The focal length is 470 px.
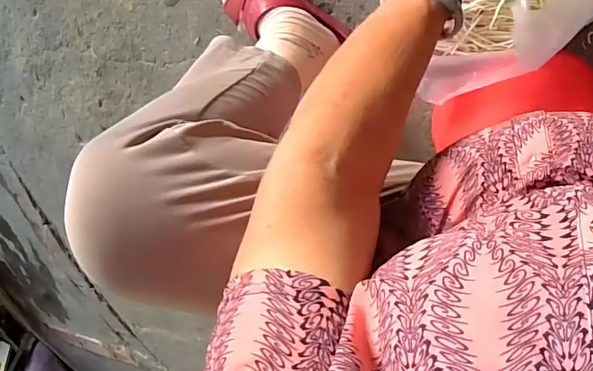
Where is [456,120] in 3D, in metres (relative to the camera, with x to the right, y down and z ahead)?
(0.204, -0.082, 0.574)

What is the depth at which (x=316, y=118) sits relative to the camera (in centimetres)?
28.6

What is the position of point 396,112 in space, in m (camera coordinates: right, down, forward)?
(0.069, -0.050, 0.318)

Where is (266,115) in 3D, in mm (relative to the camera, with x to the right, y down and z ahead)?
(-27, -60, 417)

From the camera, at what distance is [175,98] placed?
37.1 cm

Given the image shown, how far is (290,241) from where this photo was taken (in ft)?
0.808

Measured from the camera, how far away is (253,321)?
0.221m

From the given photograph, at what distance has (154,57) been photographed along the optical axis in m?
0.826

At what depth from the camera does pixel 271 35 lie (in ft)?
1.805

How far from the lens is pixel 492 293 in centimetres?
18.4

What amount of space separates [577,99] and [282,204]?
43.0 cm

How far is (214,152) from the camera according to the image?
346 millimetres

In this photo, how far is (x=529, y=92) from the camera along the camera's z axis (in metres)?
0.491
